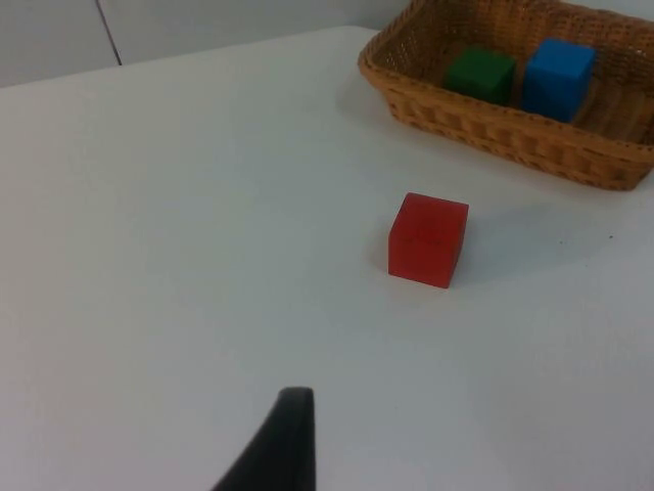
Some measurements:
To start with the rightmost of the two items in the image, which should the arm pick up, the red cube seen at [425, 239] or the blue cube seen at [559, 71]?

the blue cube

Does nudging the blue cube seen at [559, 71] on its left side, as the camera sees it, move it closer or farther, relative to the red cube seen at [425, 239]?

farther

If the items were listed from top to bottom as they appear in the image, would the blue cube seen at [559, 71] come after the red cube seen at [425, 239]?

no

